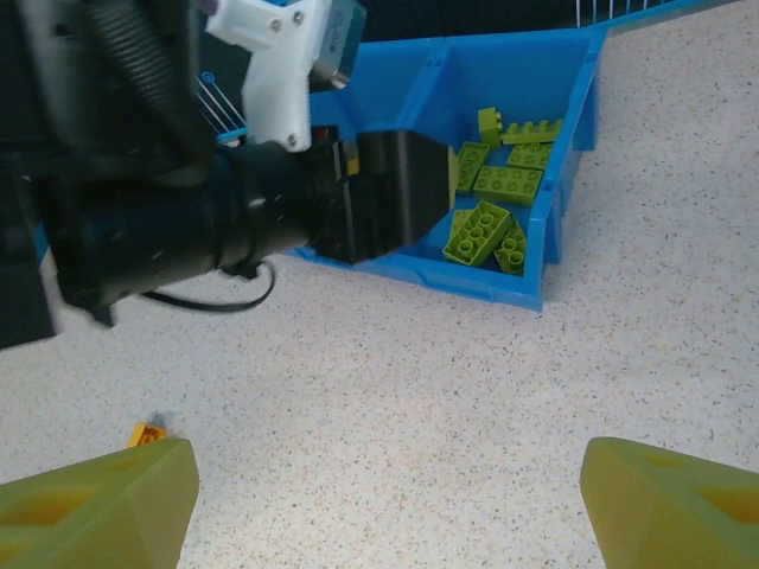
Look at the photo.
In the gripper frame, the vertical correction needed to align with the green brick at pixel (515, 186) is 1.6 in down.
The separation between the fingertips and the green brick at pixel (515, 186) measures 16.3 in.
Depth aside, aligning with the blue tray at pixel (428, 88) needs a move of 1.7 in to the right and 1.9 in up.
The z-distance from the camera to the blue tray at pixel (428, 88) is 17.5 in.
